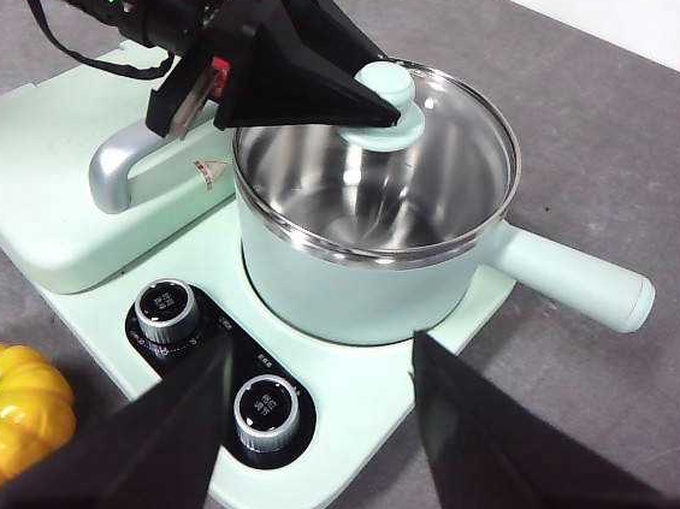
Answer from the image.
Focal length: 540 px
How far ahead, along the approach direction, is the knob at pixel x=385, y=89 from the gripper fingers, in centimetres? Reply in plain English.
Estimated 16.8 centimeters.
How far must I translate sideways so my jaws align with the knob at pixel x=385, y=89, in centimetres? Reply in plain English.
I'd say 3.2 centimeters right.
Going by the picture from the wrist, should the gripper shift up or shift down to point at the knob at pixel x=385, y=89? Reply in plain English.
Should be up.
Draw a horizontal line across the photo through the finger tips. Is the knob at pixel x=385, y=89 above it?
Yes.
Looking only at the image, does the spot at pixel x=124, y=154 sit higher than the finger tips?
Yes.
